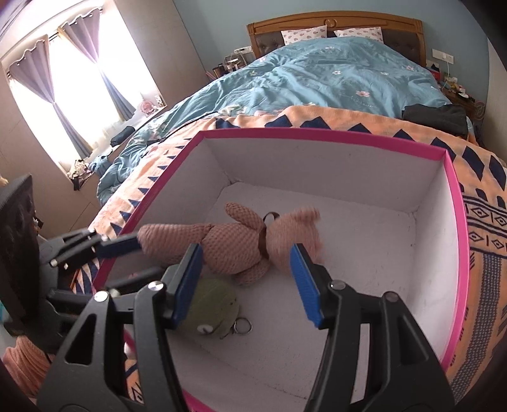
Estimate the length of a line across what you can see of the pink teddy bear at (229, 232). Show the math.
Real size: about 7.2 cm
Opposite edges: (227, 274), (232, 202)
Size in the image = sqrt((232 - 227)^2 + (274 - 202)^2) = 72 px
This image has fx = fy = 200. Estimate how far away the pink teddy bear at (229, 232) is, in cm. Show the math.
Depth = focal length * real size / size in the image = 200 * 7.2 / 72 = 20.0 cm
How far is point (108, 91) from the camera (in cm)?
158.9
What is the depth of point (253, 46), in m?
1.61
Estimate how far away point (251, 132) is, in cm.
21.3
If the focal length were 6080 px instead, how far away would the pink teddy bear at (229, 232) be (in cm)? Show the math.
Depth = focal length * real size / size in the image = 6080 * 7.2 / 72 = 608.0 cm
